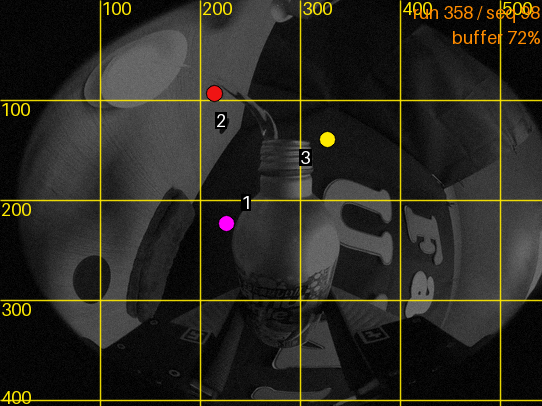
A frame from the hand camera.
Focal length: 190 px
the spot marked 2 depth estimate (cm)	36.5
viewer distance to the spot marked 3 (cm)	65.7
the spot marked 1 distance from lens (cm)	47.4
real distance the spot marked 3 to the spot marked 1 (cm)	52.1
